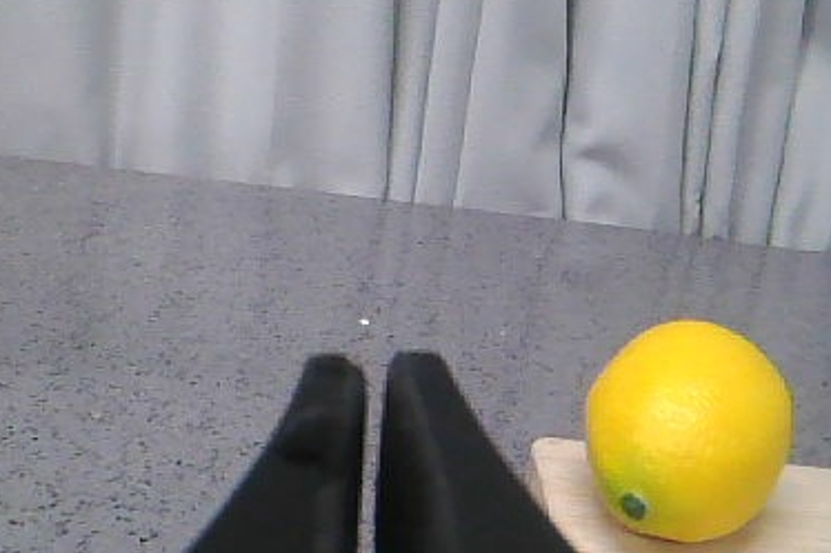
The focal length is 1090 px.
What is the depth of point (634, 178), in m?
0.752
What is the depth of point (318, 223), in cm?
69.2
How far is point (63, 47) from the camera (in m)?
0.732
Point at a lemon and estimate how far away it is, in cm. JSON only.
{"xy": [689, 407], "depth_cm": 36.1}
